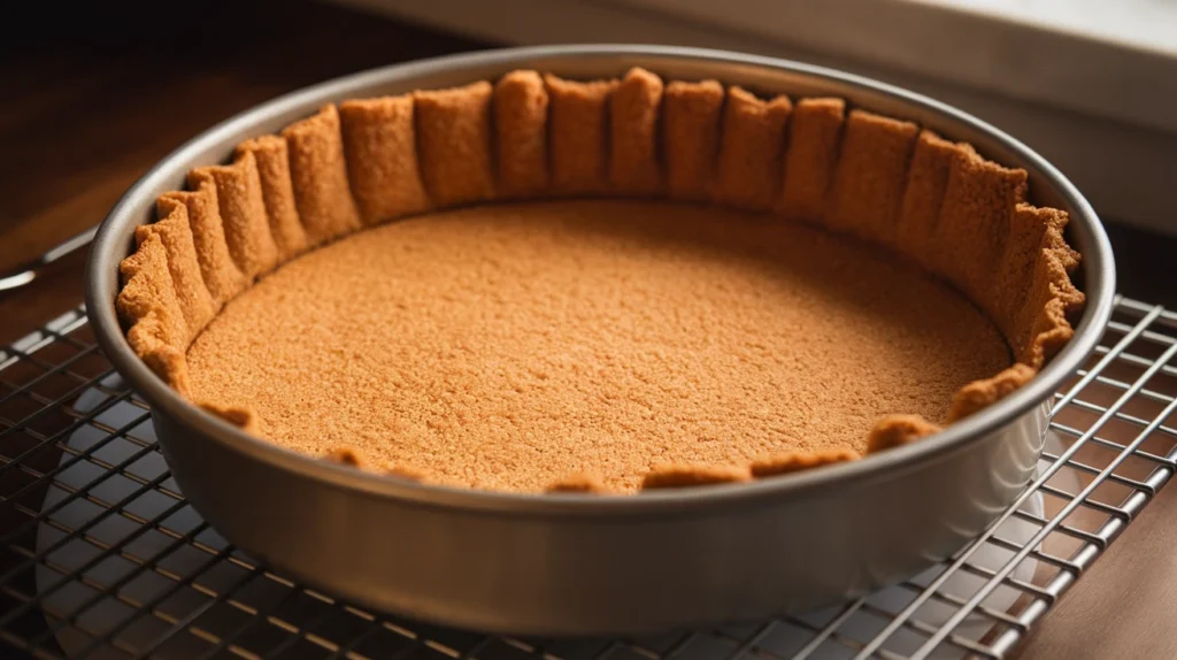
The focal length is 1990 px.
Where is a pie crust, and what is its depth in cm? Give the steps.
Location: (604, 160)
Edges: (159, 202), (1063, 223)
Apparent size = √((1063 - 159)² + (223 - 202)²) = 904 px
Physical size ≈ 25.3 cm
Distance = focal length × physical size / apparent size = 1990 × 25.3 / 904 = 55.7 cm
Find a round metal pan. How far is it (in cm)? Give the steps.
Location: (601, 534)
Edges: (163, 442), (1039, 435)
Apparent size = √((1039 - 163)² + (442 - 435)²) = 876 px
Physical size ≈ 17.7 cm
Distance = focal length × physical size / apparent size = 1990 × 17.7 / 876 = 40.2 cm
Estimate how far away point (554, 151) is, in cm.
58.4
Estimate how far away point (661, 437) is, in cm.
47.4
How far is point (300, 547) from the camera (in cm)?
40.9
